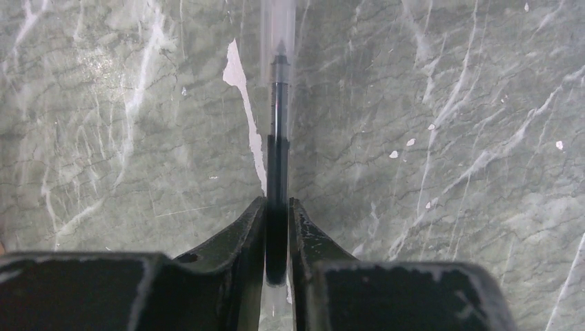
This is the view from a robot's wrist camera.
[INFO] real distance the spot at pixel (512, 114) to the spot at pixel (377, 20): 0.089 meters.
[INFO] est. distance the spot at pixel (540, 98) to the spot at pixel (30, 196): 0.269 meters.
[INFO] point-to-point distance the spot at pixel (85, 154)–the spot at pixel (548, 52): 0.241 meters.
[INFO] the spot at pixel (540, 98) observed depth: 0.157 meters.
